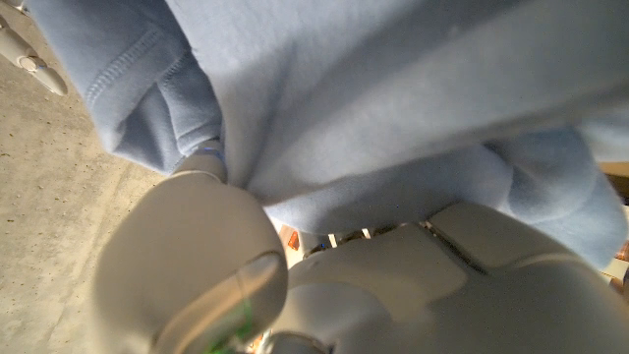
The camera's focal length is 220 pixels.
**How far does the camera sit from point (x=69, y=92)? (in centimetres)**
Estimated at 58.2 cm.

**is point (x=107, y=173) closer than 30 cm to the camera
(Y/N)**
N

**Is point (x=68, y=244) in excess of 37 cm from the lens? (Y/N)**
Y

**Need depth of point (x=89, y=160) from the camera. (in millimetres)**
Its depth is about 655 mm.

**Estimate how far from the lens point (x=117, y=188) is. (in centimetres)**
72.9 cm from the camera.

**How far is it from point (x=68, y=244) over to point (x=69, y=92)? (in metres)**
roughly 0.421 m

